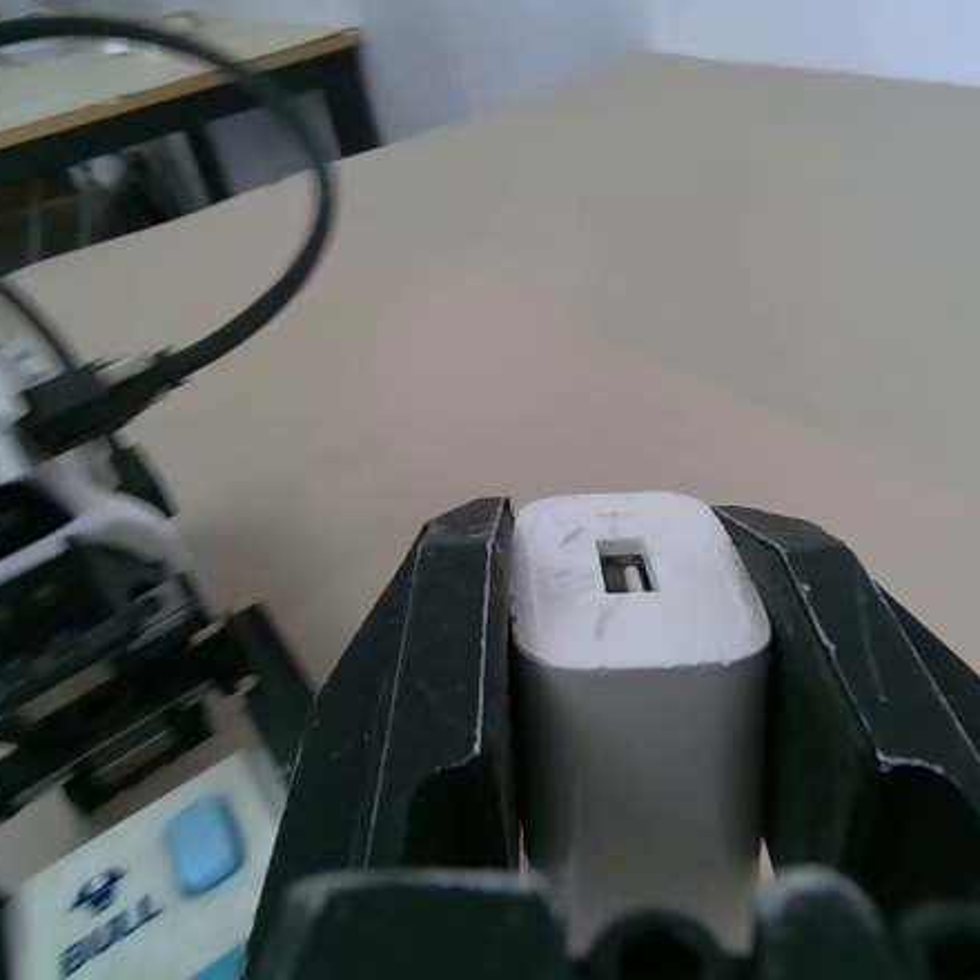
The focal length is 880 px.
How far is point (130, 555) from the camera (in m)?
0.200
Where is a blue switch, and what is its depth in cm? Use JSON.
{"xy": [206, 856], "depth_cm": 17.9}
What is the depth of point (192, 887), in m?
0.175
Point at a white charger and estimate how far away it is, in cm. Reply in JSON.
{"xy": [640, 622], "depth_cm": 7.4}
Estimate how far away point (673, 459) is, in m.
0.323
